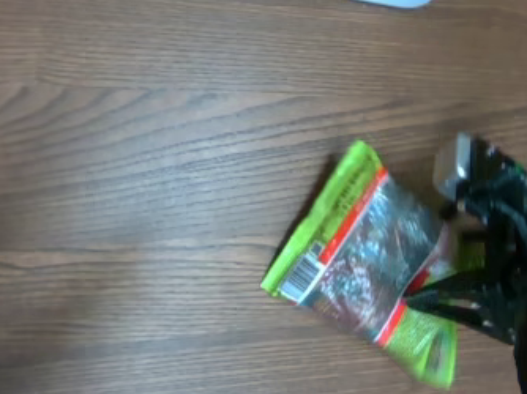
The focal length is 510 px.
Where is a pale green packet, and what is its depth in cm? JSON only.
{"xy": [368, 240], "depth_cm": 40.6}
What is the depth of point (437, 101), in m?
0.492
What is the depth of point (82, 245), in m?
0.381
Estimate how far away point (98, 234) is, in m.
0.385
